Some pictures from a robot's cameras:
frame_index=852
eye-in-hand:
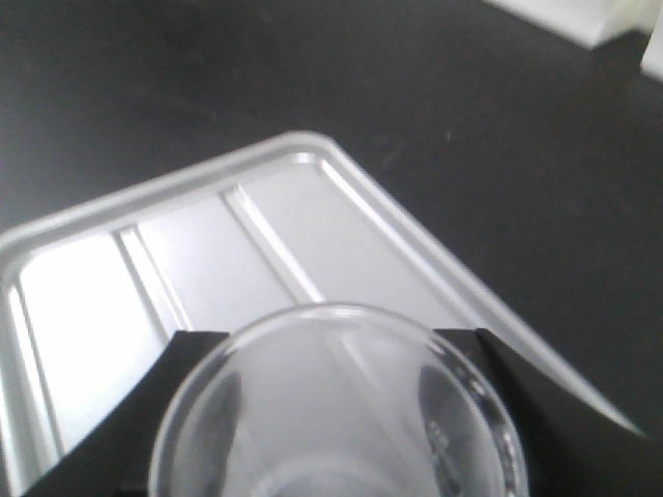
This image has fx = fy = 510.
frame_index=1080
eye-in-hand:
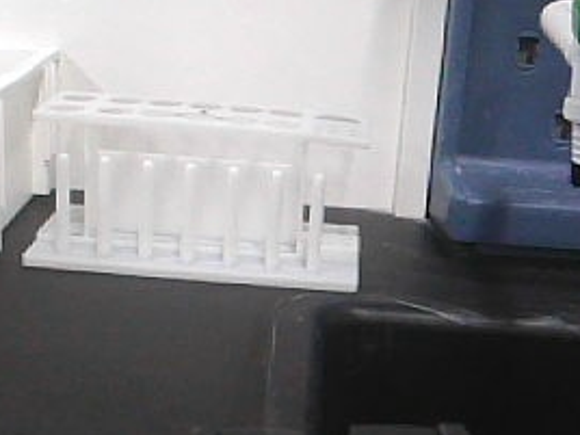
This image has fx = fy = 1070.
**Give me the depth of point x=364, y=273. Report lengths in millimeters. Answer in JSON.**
{"result_mm": 703}

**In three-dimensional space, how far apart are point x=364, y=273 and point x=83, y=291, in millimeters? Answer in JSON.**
{"result_mm": 180}

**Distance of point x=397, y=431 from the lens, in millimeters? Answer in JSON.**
{"result_mm": 116}

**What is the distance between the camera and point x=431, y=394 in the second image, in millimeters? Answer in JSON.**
{"result_mm": 705}

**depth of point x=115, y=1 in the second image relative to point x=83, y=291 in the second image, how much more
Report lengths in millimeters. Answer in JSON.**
{"result_mm": 174}

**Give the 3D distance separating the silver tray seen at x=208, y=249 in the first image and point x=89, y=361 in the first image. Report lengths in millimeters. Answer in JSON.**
{"result_mm": 59}

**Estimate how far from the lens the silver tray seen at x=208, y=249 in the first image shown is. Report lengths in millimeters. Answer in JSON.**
{"result_mm": 206}

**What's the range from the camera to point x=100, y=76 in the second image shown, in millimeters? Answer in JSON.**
{"result_mm": 858}

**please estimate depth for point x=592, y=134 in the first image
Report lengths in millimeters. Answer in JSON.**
{"result_mm": 269}

